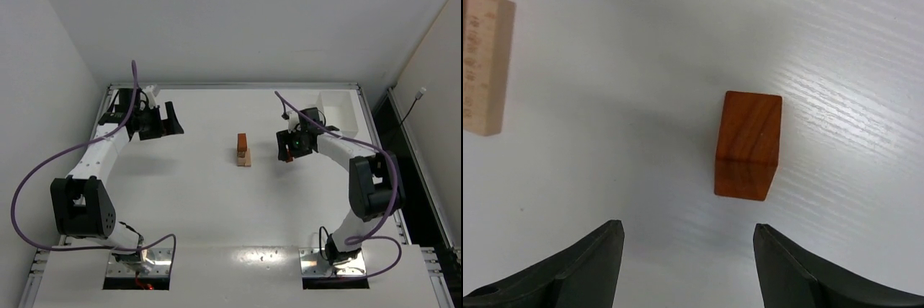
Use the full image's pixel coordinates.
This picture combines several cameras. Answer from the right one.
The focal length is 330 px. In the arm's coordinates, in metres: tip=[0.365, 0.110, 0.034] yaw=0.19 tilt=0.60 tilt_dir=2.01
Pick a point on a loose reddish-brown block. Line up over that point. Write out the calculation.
Loose reddish-brown block: at (749, 145)
Where the gripper would land: (699, 199)
Error right in the picture ≈ 0.026 m
Error up in the picture ≈ 0.037 m
Picture right, in the arm's axes = (cos(yaw), sin(yaw)) = (cos(0.19), sin(0.19)) = (0.982, 0.189)
Picture up, in the arm's axes = (-sin(yaw), cos(yaw)) = (-0.189, 0.982)
Move = error right * picture right + error up * picture up = 0.026 * (0.982, 0.189) + 0.037 * (-0.189, 0.982) = (0.019, 0.041) m
Goal = tip + move = (0.365, 0.110) + (0.019, 0.041) = (0.384, 0.151) m
Distance to move = sqrt(0.019^2 + 0.041^2) = 0.045 m
Lined up already (within 0.02 m)? 0.045 >= 0.02, so no
